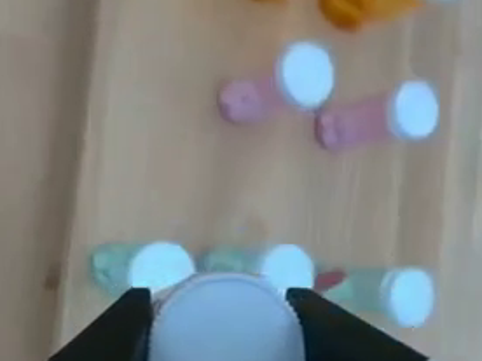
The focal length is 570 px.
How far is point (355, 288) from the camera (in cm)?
28.8
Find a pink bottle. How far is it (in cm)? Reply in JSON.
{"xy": [395, 115], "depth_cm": 25.8}
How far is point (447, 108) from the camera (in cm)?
41.4
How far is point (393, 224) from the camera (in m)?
0.335
